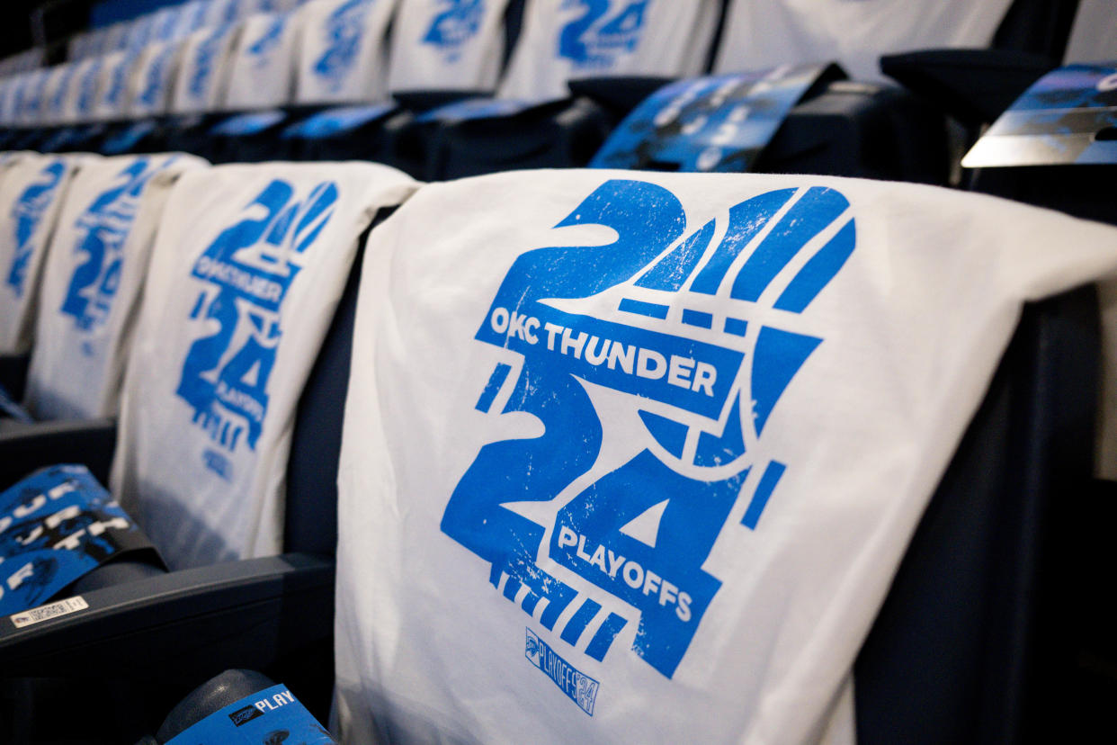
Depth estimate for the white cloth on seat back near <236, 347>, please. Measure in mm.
1120 mm

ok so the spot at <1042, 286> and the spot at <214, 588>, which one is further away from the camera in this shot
the spot at <214, 588>

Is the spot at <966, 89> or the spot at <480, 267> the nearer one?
the spot at <480, 267>

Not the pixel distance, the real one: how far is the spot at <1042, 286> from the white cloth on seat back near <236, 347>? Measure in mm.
896 mm

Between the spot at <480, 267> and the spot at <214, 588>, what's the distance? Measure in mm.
389 mm

